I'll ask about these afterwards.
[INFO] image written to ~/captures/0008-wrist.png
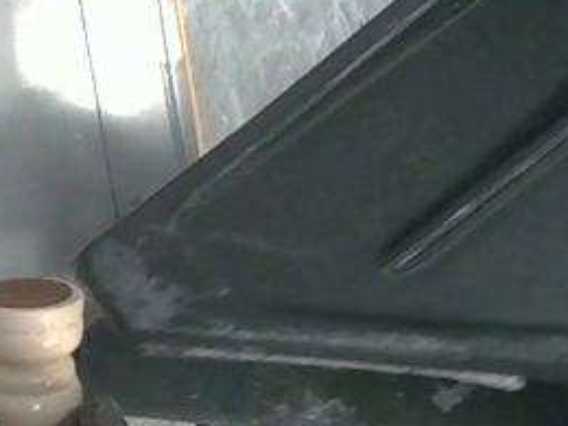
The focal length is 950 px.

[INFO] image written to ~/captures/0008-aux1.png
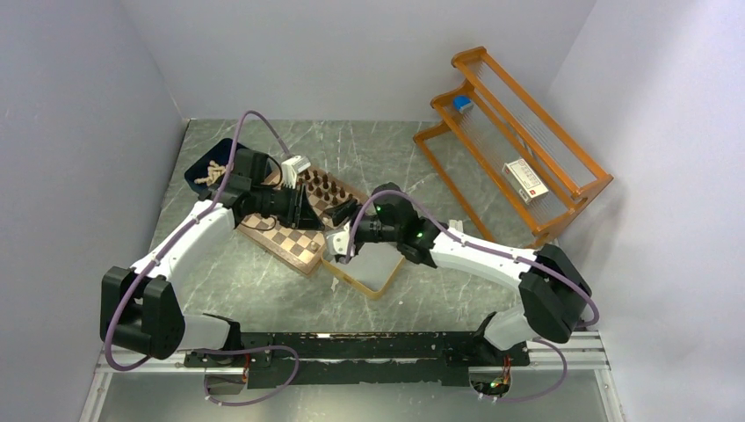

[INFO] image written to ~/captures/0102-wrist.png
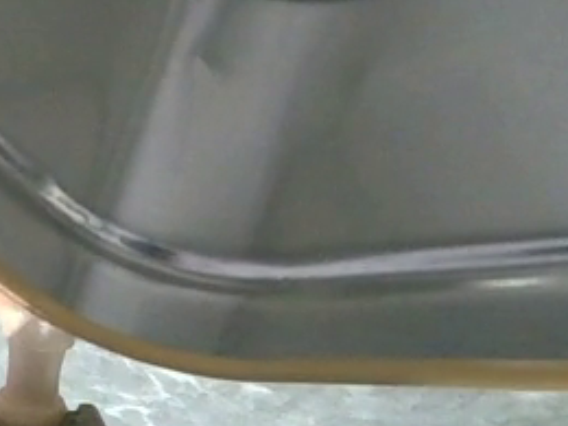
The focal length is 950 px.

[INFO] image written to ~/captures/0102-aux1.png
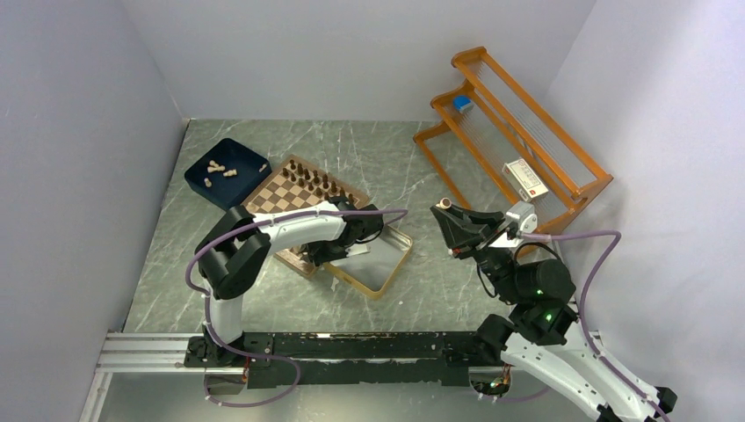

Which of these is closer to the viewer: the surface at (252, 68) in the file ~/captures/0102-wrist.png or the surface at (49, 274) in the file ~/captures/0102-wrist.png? Between the surface at (252, 68) in the file ~/captures/0102-wrist.png and the surface at (49, 274) in the file ~/captures/0102-wrist.png, the lens is nearest to the surface at (49, 274) in the file ~/captures/0102-wrist.png.
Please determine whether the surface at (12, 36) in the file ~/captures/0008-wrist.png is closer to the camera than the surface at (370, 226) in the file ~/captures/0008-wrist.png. No.
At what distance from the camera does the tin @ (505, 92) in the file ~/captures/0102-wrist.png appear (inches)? The distance from the camera to the tin @ (505, 92) in the file ~/captures/0102-wrist.png comes out to 4 inches.
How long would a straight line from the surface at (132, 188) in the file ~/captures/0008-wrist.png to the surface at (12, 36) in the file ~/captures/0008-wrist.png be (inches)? The distance separating the surface at (132, 188) in the file ~/captures/0008-wrist.png and the surface at (12, 36) in the file ~/captures/0008-wrist.png is roughly 3 inches.
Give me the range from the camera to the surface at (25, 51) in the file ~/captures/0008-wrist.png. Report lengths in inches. As far as I can tell, the surface at (25, 51) in the file ~/captures/0008-wrist.png is 14 inches from the camera.
